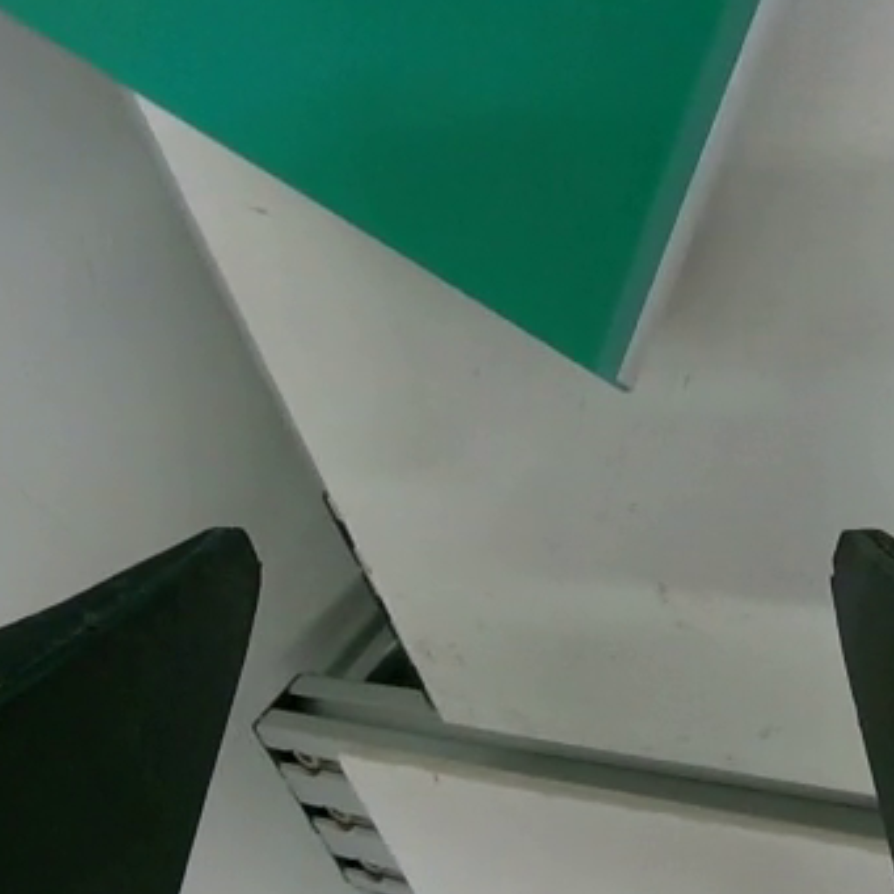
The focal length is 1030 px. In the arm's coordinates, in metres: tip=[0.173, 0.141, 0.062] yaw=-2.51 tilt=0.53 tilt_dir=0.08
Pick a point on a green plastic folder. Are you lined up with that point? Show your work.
Green plastic folder: at (460, 11)
Where the gripper would land: (703, 344)
Offset right in the picture ≈ -0.040 m
Offset up in the picture ≈ 0.061 m
Picture right, in the arm's axes = (cos(yaw), sin(yaw)) = (cos(-2.51), sin(-2.51)) = (-0.807, -0.590)
Picture up, in the arm's axes = (-sin(yaw), cos(yaw)) = (0.590, -0.807)
Move = offset right * picture right + offset up * picture up = -0.040 * (-0.807, -0.590) + 0.061 * (0.590, -0.807) = (0.068, -0.026) m
Target = tip + move = (0.173, 0.141) + (0.068, -0.026) = (0.241, 0.115) m
Length of the move = sqrt(0.068^2 + (-0.026)^2) = 0.073 m
Lined up (within 0.02 m)? 0.073 >= 0.02, so no
